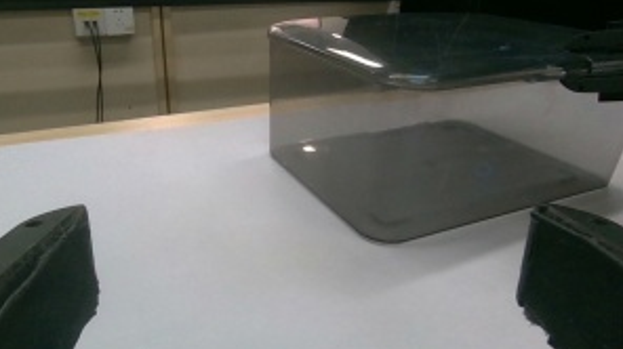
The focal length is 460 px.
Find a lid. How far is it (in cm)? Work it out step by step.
Pixel: (419, 51)
Endpoints: (312, 51), (565, 51)
Span in pixels = 565 - 312 = 253 px
True span: about 14.8 cm
Distance = focal length * true span / span in pixels = 460 * 14.8 / 253 = 26.9 cm
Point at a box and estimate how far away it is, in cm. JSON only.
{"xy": [436, 135], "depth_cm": 24.4}
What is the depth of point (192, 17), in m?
1.48
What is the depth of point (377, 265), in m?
0.26
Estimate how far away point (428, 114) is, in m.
0.23
